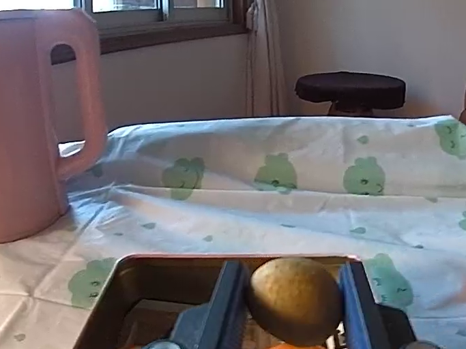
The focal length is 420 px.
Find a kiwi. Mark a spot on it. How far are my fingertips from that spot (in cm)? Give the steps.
Where the fingertips would meet: pixel (292, 277), depth ≈ 13.1 cm
Kiwi: pixel (295, 300), depth ≈ 10.3 cm
Ahead = object depth - fingertip depth = 10.3 - 13.1 = -2.8 cm
Right of the fingertips ≈ 0.1 cm
Down from the fingertips ≈ -0.1 cm
Total distance = √(ahead² + right² + down²) = √((-2.8)² + 0.1² + (-0.1)²) = 2.8 cm
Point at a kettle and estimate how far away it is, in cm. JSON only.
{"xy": [3, 171], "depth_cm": 31.6}
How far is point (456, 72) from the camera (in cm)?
235.7
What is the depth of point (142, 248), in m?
0.326
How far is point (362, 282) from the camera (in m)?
0.106
